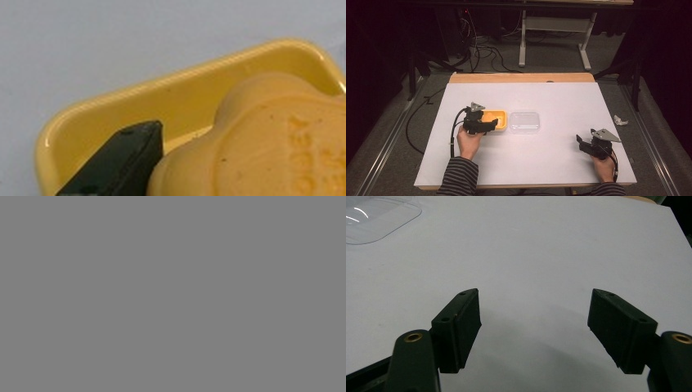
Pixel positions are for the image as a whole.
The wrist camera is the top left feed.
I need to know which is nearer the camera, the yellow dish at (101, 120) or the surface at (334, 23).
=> the yellow dish at (101, 120)
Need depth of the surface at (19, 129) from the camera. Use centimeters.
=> 20.3 centimeters
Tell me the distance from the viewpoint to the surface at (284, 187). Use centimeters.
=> 6.4 centimeters
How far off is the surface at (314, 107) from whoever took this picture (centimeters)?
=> 7.3 centimeters
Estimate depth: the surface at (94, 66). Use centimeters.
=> 22.1 centimeters
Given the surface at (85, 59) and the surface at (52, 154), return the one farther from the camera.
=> the surface at (85, 59)
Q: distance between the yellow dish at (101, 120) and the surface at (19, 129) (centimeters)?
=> 5.7 centimeters
